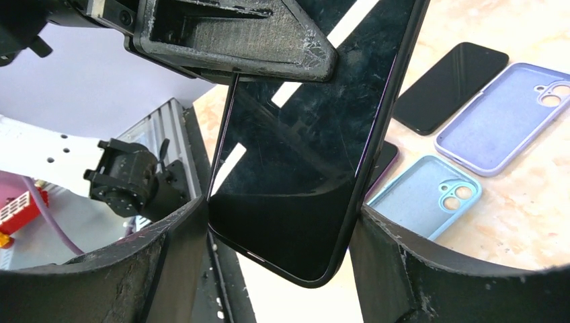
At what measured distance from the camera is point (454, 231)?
0.971 feet

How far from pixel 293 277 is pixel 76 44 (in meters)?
0.63

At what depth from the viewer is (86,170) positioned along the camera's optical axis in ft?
1.16

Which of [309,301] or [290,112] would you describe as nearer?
[290,112]

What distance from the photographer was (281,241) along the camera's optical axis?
0.12 metres

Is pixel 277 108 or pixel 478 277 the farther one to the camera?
pixel 277 108

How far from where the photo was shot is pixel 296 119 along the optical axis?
0.398 ft

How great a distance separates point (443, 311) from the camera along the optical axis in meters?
0.06

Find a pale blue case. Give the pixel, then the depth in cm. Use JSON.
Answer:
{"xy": [423, 195], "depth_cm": 32.4}

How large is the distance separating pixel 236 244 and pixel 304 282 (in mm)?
35

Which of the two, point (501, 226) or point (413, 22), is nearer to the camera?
point (413, 22)

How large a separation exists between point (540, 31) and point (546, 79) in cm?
8.3

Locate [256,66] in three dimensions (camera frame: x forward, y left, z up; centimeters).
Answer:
(11.9, 1.2, 4.0)

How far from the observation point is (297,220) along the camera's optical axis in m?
0.12

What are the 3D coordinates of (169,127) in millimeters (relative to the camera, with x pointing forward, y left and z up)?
(629, 252, 78)

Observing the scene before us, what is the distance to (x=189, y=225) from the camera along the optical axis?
117 mm

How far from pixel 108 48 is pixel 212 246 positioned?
44.2cm

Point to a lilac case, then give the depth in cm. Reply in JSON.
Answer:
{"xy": [497, 121], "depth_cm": 32.9}

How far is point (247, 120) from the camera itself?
132mm
